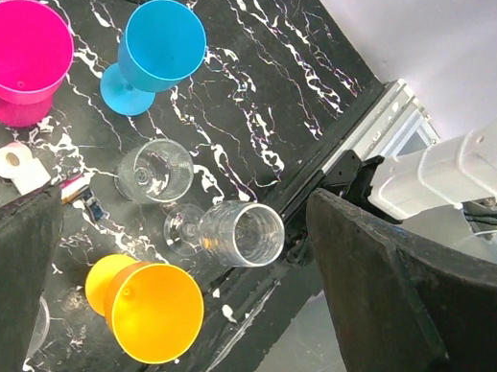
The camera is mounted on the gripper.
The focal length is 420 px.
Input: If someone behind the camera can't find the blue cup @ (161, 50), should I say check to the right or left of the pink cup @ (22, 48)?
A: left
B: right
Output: B: right
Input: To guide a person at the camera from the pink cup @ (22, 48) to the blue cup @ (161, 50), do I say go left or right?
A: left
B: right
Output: B: right
